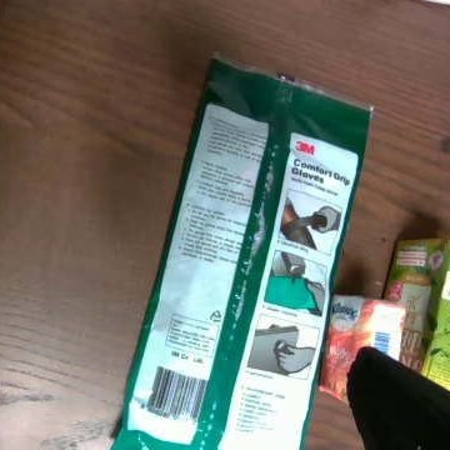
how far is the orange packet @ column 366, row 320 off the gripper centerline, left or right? Right: 13 centimeters
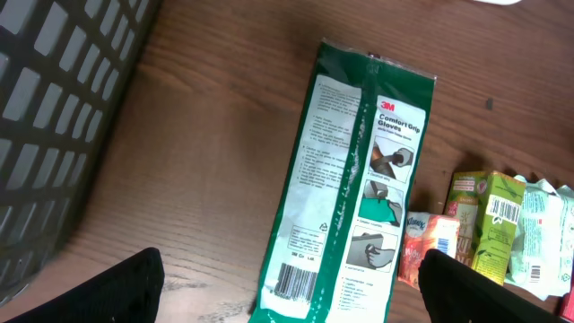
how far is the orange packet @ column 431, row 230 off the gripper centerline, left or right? Right: 13 centimeters
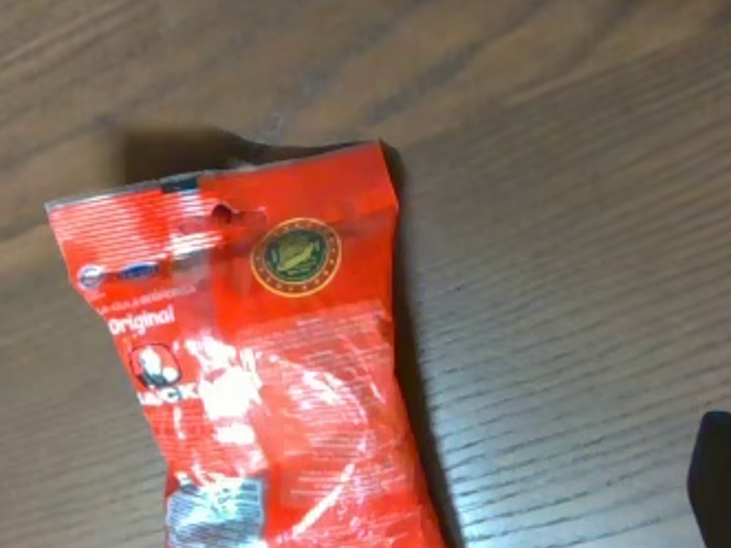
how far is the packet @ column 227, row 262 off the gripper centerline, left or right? Left: 3 centimeters
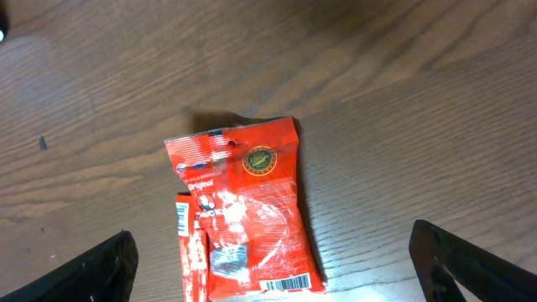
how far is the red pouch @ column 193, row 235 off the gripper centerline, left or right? Left: 7 centimeters
